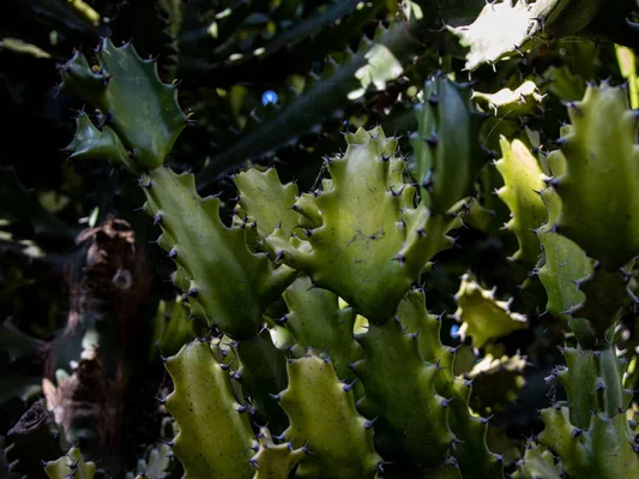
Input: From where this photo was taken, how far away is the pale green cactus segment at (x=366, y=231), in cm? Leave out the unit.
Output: 80.2
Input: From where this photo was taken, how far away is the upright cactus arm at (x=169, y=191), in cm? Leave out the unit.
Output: 85.7
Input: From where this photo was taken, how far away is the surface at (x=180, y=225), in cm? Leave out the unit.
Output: 84.7
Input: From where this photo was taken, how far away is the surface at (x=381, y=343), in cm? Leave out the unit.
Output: 81.8
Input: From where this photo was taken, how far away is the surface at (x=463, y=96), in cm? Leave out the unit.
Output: 76.3
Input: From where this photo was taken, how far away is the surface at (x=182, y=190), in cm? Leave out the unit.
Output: 86.2
